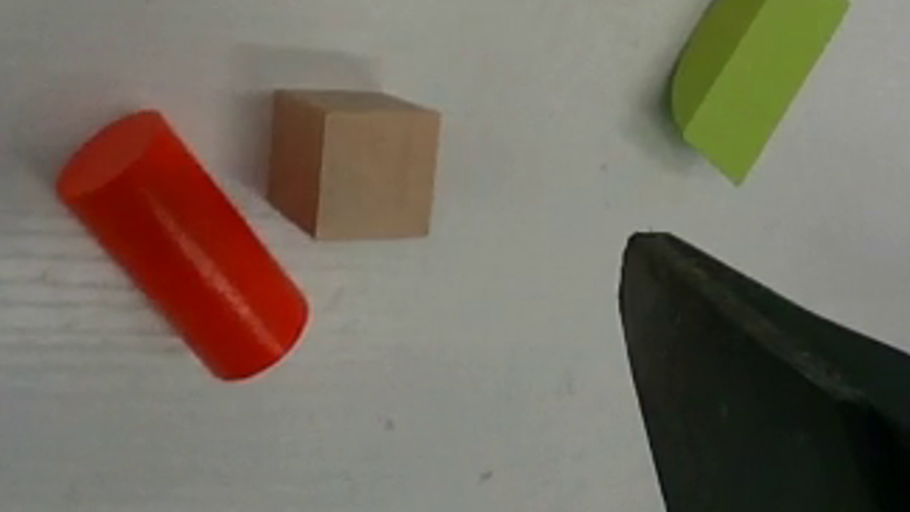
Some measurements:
If a text caption were centered exactly between the red-orange cylinder at pixel column 141, row 191 and the tan cube at pixel column 354, row 155, on which side of the caption would the tan cube at pixel column 354, row 155 be: right or left?
=> right
Would a coin placed midway between the tan cube at pixel column 354, row 155 and the red-orange cylinder at pixel column 141, row 191 be on the left of the red-orange cylinder at pixel column 141, row 191 in the photo?
=> no
Suppose a grasp at the current spot misses the lime green block at pixel column 757, row 43. Seen from the camera, which side of the empty grasp is the lime green block at pixel column 757, row 43 on, left or right?
=> right
